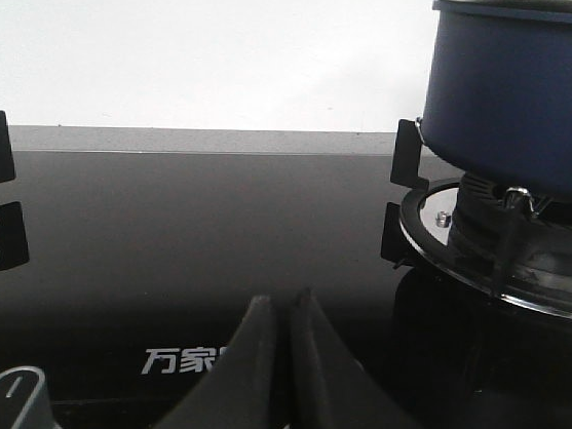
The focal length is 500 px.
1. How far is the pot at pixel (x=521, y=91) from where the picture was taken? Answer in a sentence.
Measured from the camera, the pot at pixel (x=521, y=91) is 23.9 cm away.
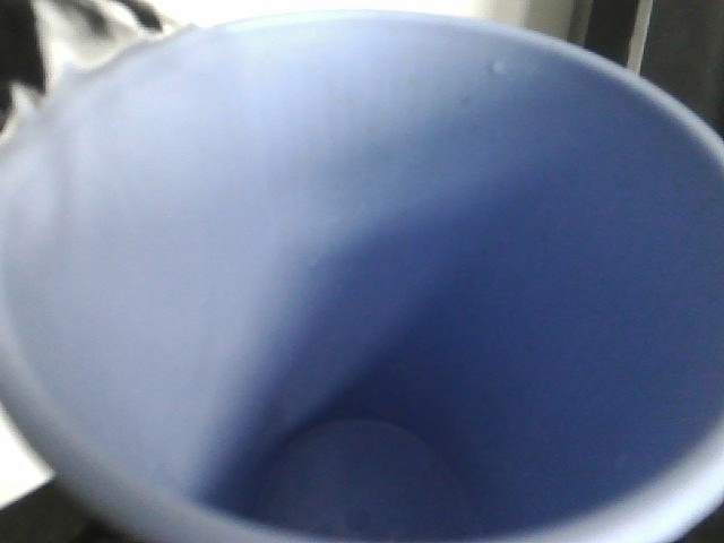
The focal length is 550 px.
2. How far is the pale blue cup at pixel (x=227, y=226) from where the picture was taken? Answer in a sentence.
Measured from the camera, the pale blue cup at pixel (x=227, y=226) is 10.3 cm away.
